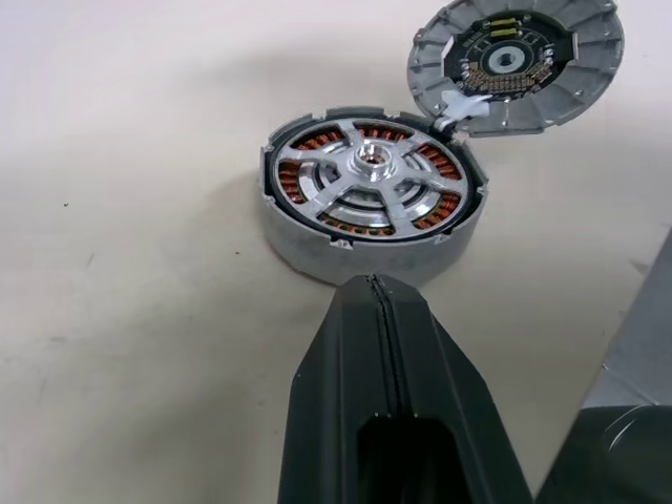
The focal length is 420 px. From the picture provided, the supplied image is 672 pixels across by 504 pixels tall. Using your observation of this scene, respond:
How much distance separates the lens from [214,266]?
0.15 meters

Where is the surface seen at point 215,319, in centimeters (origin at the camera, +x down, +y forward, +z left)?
(2.1, 13.6, 3.9)

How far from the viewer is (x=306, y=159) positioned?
15.8 centimetres

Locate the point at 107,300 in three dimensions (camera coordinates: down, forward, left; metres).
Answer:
(0.016, 0.139, 0.077)

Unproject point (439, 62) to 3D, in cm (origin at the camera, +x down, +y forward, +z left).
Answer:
(-8.1, 17.4, -4.3)

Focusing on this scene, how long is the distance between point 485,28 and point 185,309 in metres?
0.16

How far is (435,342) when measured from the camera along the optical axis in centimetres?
6.7

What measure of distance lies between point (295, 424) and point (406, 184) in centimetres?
11.2

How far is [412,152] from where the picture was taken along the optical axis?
167 mm

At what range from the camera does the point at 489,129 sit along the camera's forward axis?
169mm

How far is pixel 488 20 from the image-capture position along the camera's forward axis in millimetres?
163

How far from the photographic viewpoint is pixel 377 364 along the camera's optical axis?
0.205 ft

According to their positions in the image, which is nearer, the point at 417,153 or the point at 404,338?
the point at 404,338

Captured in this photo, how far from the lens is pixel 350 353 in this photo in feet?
0.21

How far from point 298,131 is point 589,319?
0.423ft

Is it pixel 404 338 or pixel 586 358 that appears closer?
pixel 404 338

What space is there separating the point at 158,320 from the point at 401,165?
0.10 m

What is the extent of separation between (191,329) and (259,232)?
0.05 meters

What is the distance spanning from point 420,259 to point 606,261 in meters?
0.08

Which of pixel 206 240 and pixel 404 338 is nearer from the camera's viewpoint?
pixel 404 338

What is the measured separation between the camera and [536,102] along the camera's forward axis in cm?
15.9
